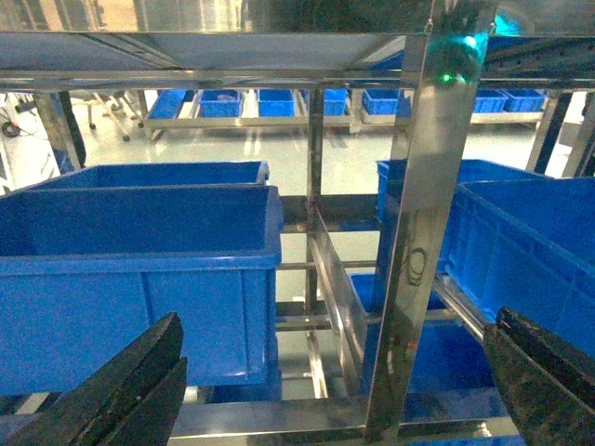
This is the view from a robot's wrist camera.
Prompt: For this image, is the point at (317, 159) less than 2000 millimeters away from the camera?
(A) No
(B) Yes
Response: B

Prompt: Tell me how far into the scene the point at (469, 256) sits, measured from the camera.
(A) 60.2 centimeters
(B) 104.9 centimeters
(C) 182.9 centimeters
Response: A

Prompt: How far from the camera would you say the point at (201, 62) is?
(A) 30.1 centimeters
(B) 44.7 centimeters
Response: B

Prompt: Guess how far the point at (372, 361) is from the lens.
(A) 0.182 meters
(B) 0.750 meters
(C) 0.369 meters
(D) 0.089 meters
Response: C

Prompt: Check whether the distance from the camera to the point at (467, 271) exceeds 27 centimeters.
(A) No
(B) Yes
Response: B

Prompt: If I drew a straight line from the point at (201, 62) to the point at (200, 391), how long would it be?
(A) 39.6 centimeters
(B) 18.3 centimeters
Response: A

